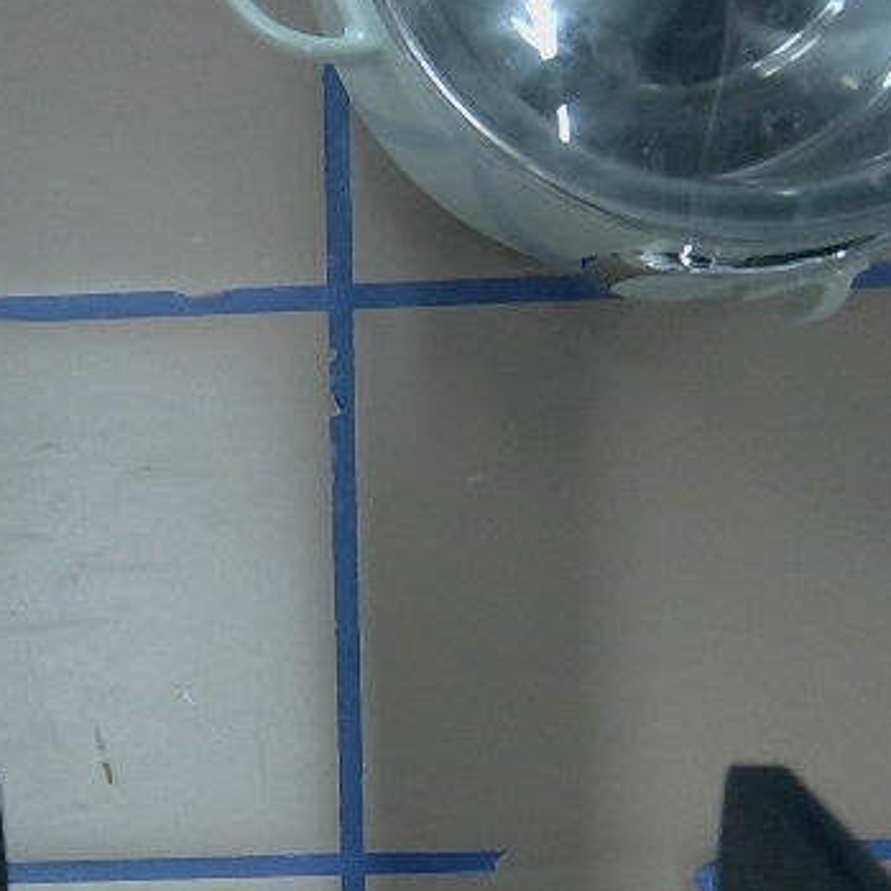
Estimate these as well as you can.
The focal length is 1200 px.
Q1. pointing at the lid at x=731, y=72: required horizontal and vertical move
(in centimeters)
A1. right by 13, up by 13

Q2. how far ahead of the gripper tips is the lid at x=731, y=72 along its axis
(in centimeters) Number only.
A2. 27

